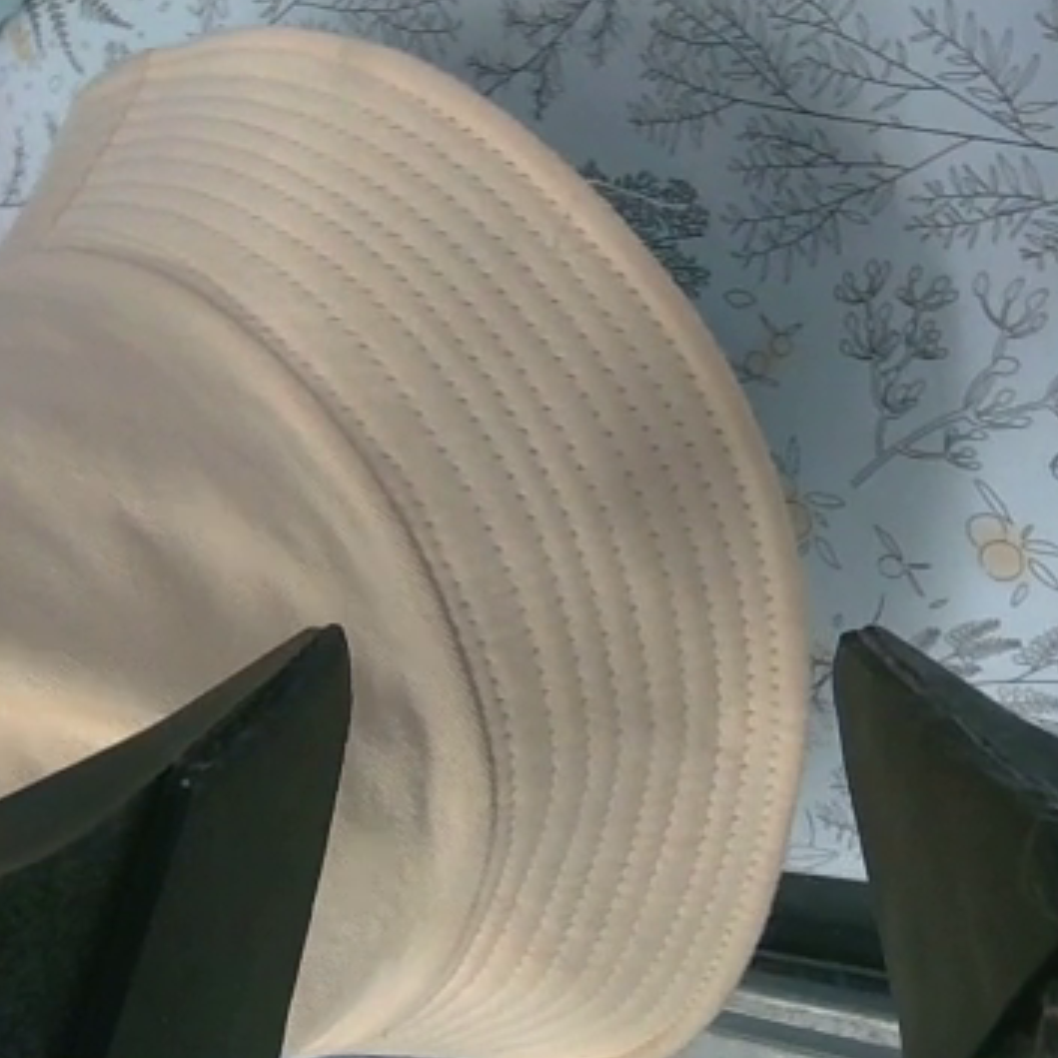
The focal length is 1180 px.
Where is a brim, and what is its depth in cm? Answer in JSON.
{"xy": [517, 373], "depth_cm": 20.0}
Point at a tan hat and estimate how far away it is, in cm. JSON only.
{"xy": [310, 352], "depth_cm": 19.7}
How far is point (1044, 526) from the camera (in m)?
0.276
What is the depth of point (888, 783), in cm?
12.3
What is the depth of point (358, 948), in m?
0.202
